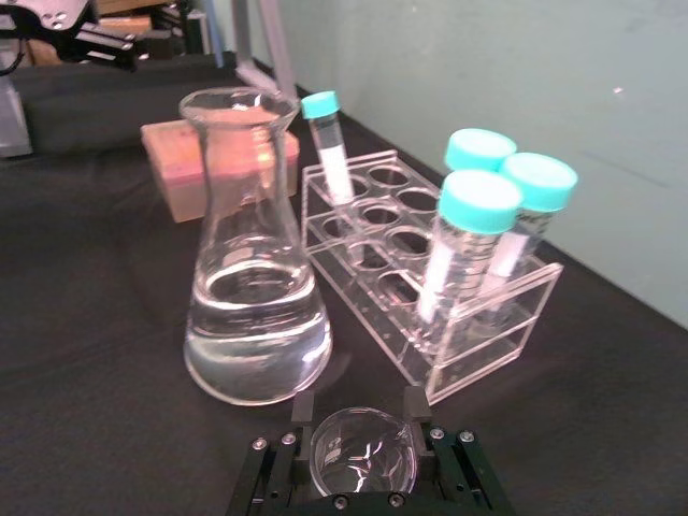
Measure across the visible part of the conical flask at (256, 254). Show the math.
Actual size ≈ 15.7 cm
Edge pixels: (254, 88), (259, 405)
Size in pixels = √((259 - 254)² + (405 - 88)²) = 317 px
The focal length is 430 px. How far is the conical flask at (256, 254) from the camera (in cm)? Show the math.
Depth = focal length · actual size / size in pixels = 430 · 15.7 / 317 = 21.3 cm
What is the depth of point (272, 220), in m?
0.187
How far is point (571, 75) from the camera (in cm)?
56.3
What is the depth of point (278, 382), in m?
0.220
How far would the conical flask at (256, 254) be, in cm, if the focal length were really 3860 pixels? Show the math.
Depth = focal length · actual size / size in pixels = 3860 · 15.7 / 317 = 191.2 cm
